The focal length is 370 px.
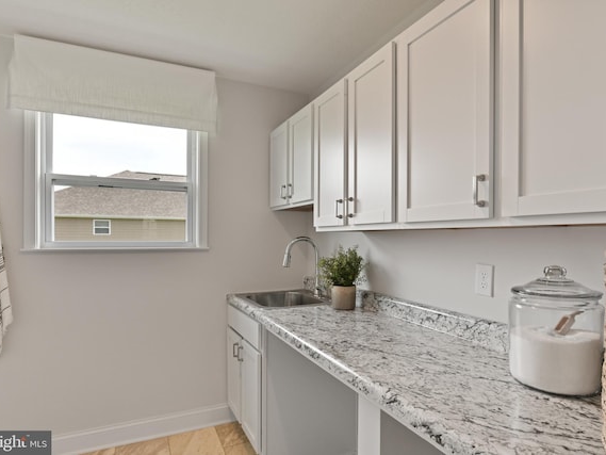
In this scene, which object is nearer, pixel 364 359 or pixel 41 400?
pixel 364 359

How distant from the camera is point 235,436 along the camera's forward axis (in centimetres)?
238

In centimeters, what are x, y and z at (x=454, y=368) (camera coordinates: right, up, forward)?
(48, -44, 115)

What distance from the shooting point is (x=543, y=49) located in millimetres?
896

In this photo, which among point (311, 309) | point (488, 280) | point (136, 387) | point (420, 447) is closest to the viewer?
point (420, 447)

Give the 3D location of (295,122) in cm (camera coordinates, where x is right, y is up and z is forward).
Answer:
(-4, 66, 235)

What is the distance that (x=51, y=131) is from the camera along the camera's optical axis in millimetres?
2259

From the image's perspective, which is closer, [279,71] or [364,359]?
[364,359]

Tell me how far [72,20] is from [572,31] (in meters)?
2.22

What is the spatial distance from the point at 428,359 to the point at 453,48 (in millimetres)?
1017

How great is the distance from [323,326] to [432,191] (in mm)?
788

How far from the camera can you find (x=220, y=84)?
261 cm

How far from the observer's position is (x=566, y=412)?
33.3 inches

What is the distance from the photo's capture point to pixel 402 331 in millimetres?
1574

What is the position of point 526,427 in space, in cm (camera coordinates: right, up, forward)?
(49, -44, 79)

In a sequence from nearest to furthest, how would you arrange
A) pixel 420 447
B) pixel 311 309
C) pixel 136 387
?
pixel 420 447 < pixel 311 309 < pixel 136 387

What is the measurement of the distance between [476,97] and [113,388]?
2.51m

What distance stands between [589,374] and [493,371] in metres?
0.27

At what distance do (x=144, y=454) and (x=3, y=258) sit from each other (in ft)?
4.46

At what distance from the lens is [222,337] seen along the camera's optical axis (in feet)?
8.48

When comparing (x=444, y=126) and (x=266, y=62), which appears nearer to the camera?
(x=444, y=126)

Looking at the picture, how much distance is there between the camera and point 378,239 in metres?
2.08

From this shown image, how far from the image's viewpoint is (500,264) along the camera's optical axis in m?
1.36
